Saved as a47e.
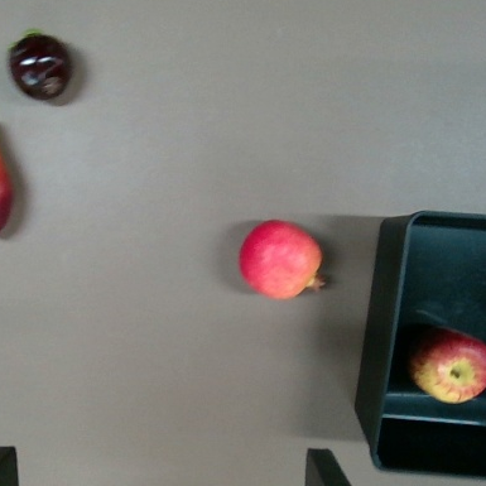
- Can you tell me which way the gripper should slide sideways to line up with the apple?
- right
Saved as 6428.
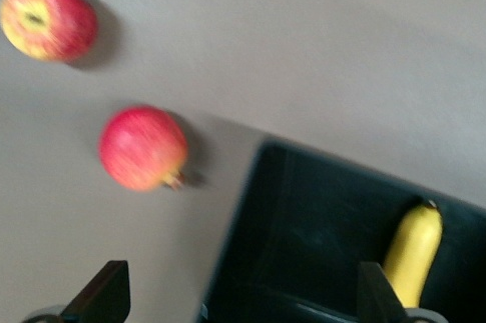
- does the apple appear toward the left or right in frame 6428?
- left
